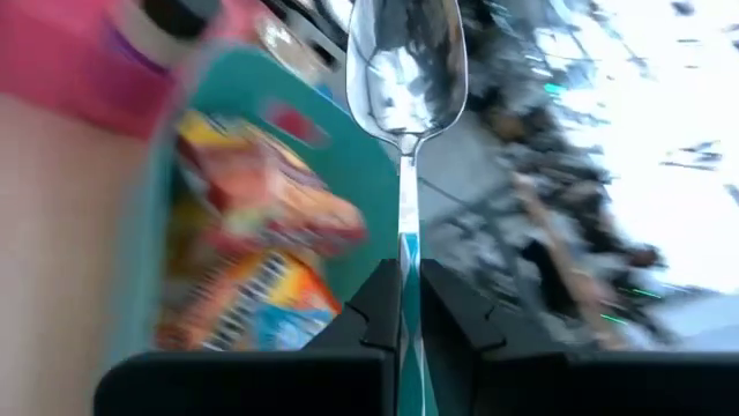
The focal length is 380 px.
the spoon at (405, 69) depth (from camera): 0.13 m
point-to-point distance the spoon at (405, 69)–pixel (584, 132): 4.21 m
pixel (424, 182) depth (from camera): 3.62 m
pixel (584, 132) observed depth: 3.70 m
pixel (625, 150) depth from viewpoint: 3.42 m
